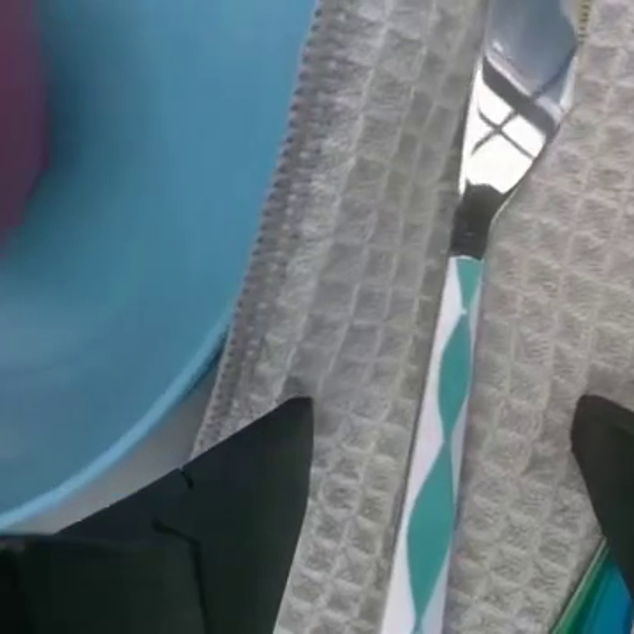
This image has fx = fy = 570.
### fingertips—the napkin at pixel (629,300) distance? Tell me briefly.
Estimated at 39 mm.

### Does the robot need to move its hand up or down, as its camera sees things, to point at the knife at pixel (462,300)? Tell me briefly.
Up, in the image.

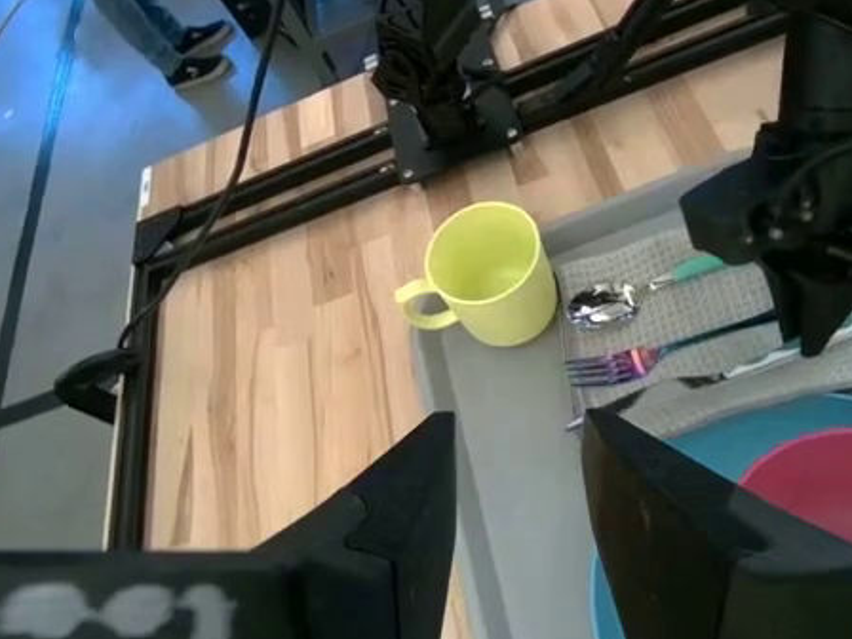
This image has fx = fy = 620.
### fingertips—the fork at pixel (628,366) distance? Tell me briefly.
Estimated at 367 mm.

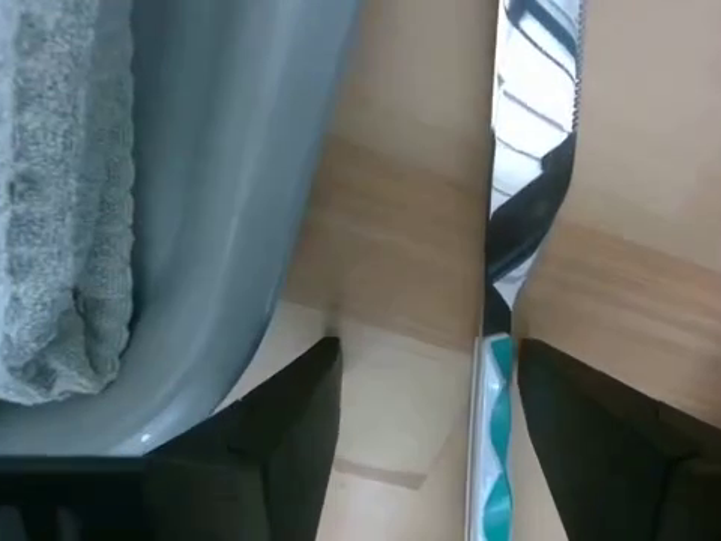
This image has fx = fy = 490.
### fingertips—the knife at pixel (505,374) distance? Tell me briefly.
Estimated at 17 mm.

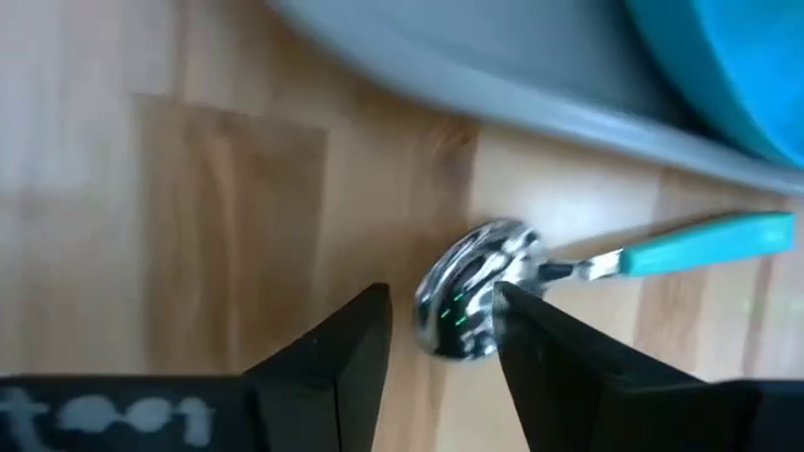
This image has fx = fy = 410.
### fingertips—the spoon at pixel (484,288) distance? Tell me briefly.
Estimated at 12 mm.

